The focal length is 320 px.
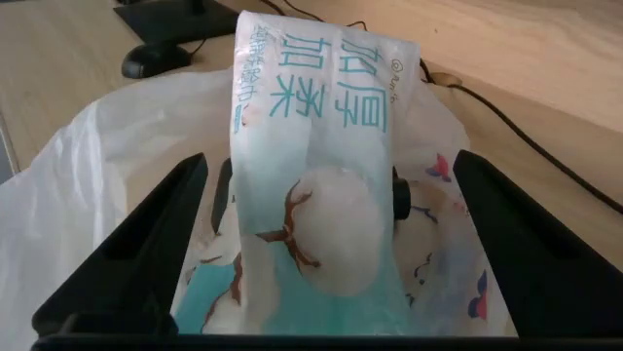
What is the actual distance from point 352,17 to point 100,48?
0.36m

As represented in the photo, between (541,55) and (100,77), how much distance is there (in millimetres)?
484

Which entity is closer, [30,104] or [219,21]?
[30,104]

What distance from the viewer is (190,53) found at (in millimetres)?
424

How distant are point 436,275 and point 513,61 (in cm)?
30.5

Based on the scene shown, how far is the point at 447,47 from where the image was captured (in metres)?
0.41

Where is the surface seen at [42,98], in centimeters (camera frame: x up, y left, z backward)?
(8.0, 26.7, -31.4)

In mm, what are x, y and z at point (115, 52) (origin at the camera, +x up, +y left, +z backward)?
(162, 250, -404)

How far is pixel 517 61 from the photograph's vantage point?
36.0 cm

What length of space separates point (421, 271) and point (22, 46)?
0.54 meters

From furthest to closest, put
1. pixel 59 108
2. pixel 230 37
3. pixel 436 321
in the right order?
pixel 230 37
pixel 59 108
pixel 436 321

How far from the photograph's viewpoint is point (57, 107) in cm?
30.3

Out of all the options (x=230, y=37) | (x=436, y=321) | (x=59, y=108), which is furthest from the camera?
(x=230, y=37)

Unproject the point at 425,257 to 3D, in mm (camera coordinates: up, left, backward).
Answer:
(-48, -70, -194)

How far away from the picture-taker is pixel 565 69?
33.0 cm

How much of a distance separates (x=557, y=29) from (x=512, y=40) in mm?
41

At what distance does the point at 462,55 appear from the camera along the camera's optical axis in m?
0.40

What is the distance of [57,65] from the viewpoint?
370 mm

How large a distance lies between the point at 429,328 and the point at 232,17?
1.671ft

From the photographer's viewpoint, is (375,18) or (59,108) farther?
(375,18)

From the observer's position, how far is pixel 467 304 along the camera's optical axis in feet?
0.57

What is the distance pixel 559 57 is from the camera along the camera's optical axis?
330 millimetres
